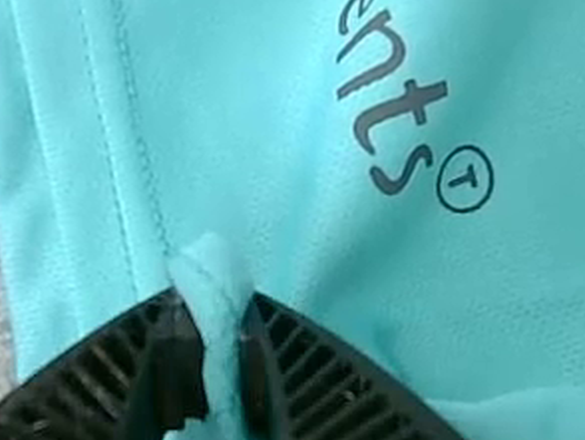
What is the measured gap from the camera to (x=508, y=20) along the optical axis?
0.149m

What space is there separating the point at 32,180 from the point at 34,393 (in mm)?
61

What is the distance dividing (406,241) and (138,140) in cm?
4.8

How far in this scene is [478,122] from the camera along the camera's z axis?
0.150 metres

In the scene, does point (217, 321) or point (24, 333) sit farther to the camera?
point (24, 333)

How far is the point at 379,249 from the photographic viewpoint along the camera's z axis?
14.8 cm

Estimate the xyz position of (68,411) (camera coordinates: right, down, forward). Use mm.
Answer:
(-25, 21, 102)

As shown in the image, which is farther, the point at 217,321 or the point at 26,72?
the point at 26,72

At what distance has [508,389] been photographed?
148mm

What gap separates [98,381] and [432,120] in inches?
2.73

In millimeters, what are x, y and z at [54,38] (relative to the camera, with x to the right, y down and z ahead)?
(-41, -31, 152)

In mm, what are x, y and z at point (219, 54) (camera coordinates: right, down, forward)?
(-12, -28, 154)

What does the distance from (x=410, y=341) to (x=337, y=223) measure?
0.022m

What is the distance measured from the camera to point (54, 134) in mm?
151

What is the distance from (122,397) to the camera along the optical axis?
0.352 feet

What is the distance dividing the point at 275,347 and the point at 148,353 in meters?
0.017

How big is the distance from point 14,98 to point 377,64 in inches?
2.50

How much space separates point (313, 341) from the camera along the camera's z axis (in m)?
0.118

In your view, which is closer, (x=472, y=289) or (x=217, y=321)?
(x=217, y=321)

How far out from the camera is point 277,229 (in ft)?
0.489

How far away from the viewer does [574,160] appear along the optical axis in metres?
0.151
